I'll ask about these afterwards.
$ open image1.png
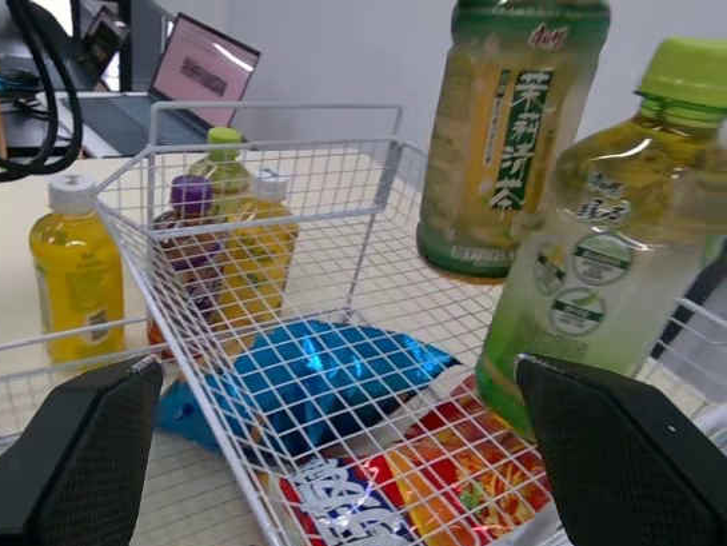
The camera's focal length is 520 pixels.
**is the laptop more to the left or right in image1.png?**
Left

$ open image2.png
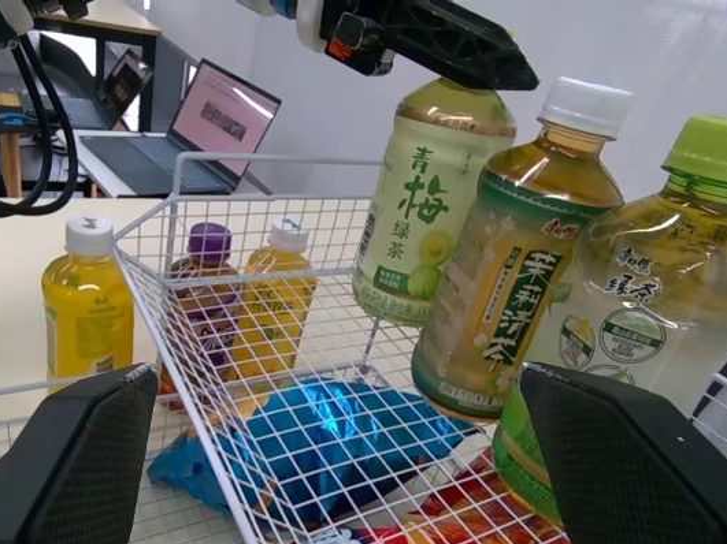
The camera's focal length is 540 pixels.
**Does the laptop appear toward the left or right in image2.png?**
Left

